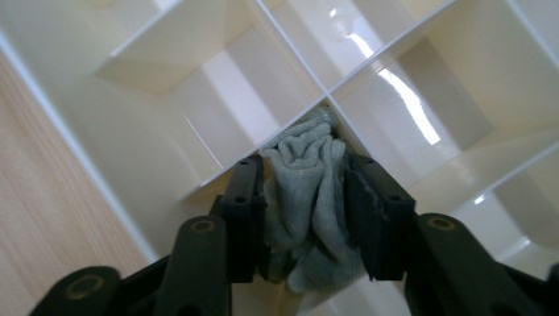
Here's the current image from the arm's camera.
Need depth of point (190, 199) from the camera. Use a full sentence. The depth of point (190, 199) is 4.3 in.
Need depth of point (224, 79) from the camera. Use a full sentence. The depth of point (224, 79) is 5.8 in.
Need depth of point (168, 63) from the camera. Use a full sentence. The depth of point (168, 63) is 5.1 in.
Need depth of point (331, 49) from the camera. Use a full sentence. The depth of point (331, 49) is 5.6 in.
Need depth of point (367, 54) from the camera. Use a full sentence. The depth of point (367, 54) is 5.5 in.
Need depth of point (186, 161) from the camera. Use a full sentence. The depth of point (186, 161) is 5.2 in.
